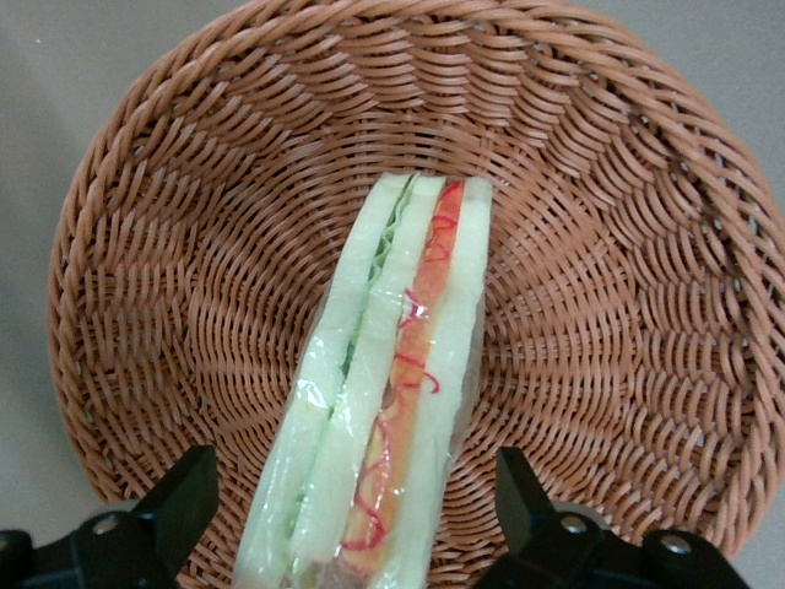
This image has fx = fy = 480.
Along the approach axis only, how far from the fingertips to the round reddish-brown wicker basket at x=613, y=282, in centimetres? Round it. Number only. 5
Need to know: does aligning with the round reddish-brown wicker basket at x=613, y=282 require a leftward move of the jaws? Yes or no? No
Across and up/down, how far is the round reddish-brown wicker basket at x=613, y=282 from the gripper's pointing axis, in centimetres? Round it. right by 11 and up by 5
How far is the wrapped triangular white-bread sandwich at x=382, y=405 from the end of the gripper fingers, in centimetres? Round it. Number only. 4
